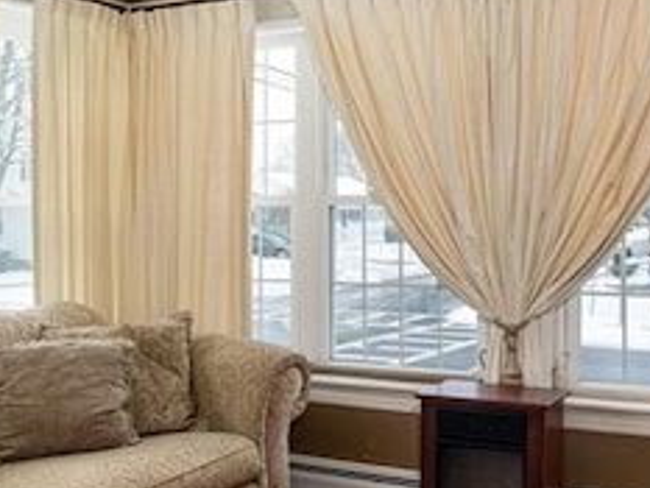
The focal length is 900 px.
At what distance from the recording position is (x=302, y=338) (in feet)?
13.8

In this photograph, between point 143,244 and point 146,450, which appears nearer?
point 146,450

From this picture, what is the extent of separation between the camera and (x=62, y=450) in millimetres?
3239

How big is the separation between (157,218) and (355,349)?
114cm

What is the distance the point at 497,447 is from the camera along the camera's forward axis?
318 centimetres

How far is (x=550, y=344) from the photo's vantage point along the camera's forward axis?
3.51m

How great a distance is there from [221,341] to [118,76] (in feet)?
4.95

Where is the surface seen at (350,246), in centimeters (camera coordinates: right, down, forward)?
(13, 1, 414)

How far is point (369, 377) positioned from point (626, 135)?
1.58 meters

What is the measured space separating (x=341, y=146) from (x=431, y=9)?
2.59 ft

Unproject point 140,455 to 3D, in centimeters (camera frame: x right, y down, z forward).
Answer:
(-60, 72, 318)

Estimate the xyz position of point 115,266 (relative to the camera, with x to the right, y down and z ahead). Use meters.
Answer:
(-0.97, 0.11, 4.53)

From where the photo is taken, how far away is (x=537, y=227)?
11.1 feet

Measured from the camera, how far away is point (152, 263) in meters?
4.45

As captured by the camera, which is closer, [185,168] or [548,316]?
[548,316]

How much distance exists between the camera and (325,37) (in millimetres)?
3892

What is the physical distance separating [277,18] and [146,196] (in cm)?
106

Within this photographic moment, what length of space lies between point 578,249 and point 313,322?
1377 mm

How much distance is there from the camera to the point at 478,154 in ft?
11.6

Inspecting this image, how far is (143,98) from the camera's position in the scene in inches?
176

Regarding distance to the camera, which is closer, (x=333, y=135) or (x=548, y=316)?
(x=548, y=316)
